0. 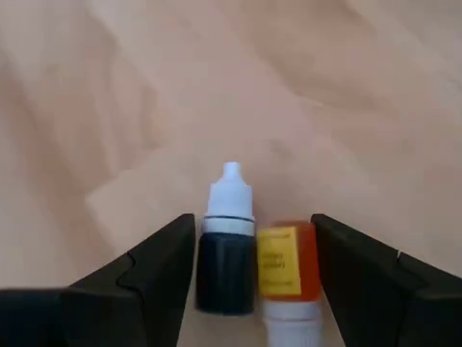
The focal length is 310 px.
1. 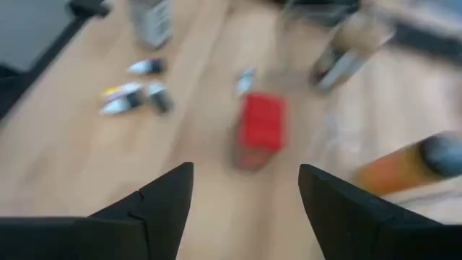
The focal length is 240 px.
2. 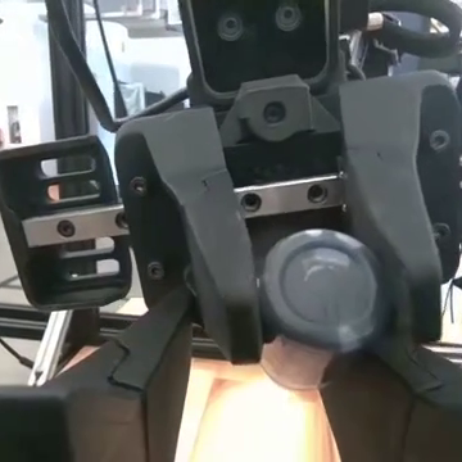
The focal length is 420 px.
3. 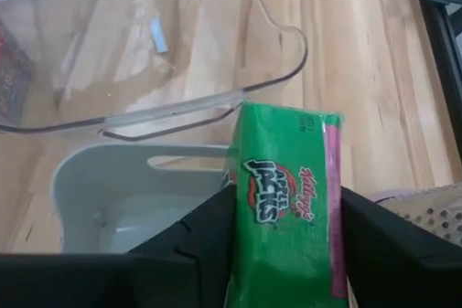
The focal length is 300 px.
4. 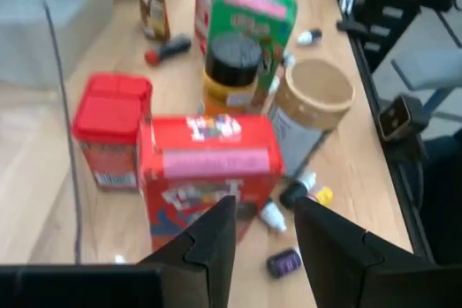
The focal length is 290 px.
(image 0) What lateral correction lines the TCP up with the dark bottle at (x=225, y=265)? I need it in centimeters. 1.0 centimeters left, approximately.
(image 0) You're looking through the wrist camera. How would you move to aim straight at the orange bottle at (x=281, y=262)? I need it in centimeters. 0.7 centimeters right and 0.1 centimeters down.
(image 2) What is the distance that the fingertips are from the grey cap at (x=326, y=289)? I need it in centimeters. My estimate: 3.5 centimeters.
